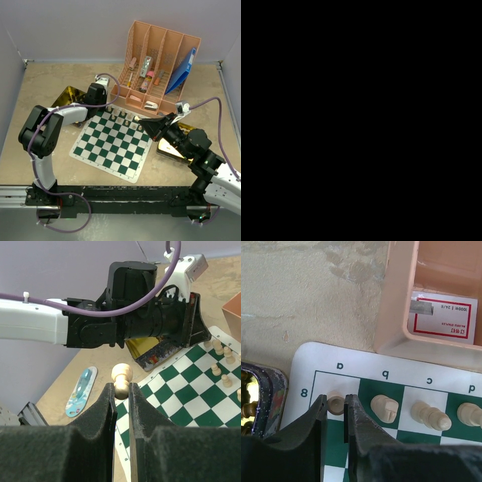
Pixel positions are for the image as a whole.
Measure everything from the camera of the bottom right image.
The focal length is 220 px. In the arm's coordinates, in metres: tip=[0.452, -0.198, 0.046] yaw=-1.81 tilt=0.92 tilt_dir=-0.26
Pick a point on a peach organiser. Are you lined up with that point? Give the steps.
Peach organiser: pixel (396, 336)
Where the gripper would land if it went straight down: (340, 397)
Error right in the image ≈ 0.027 m
Error up in the image ≈ 0.032 m
Image right, in the arm's axes = (cos(yaw), sin(yaw)) = (cos(-1.81), sin(-1.81)) = (-0.237, -0.972)
Image up, in the arm's axes = (-sin(yaw), cos(yaw)) = (0.972, -0.237)
Move = error right · image right + error up · image up = 0.027 · (-0.237, -0.972) + 0.032 · (0.972, -0.237) = (0.025, -0.034) m
New position = tip + move = (0.452, -0.198) + (0.025, -0.034) = (0.477, -0.232) m
Length of the move = √(0.025² + (-0.034)²) = 0.042 m
Lined up (within 0.02 m)? 0.042 ≥ 0.02, so no
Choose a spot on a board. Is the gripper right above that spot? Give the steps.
Board: pixel (301, 372)
Where the gripper would land if it went straight down: (340, 397)
Error right in the image ≈ -0.031 m
Error up in the image ≈ 0.019 m
Image right, in the arm's axes = (cos(yaw), sin(yaw)) = (cos(-1.81), sin(-1.81)) = (-0.237, -0.972)
Image up, in the arm's axes = (-sin(yaw), cos(yaw)) = (0.972, -0.237)
Move = error right · image right + error up · image up = -0.031 · (-0.237, -0.972) + 0.019 · (0.972, -0.237) = (0.026, 0.026) m
New position = tip + move = (0.452, -0.198) + (0.026, 0.026) = (0.478, -0.172) m
Length of the move = √(0.026² + 0.026²) = 0.037 m
Lined up (within 0.02 m)? 0.037 ≥ 0.02, so no
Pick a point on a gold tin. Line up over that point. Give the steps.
Gold tin: pixel (268, 391)
Where the gripper would land if it went straight down: (340, 397)
Error right in the image ≈ -0.042 m
Error up in the image ≈ 0.005 m
Image right, in the arm's axes = (cos(yaw), sin(yaw)) = (cos(-1.81), sin(-1.81)) = (-0.237, -0.972)
Image up, in the arm's axes = (-sin(yaw), cos(yaw)) = (0.972, -0.237)
Move = error right · image right + error up · image up = -0.042 · (-0.237, -0.972) + 0.005 · (0.972, -0.237) = (0.015, 0.040) m
New position = tip + move = (0.452, -0.198) + (0.015, 0.040) = (0.467, -0.158) m
Length of the move = √(0.015² + 0.040²) = 0.043 m
Already lined up (within 0.02 m)? 0.043 ≥ 0.02, so no
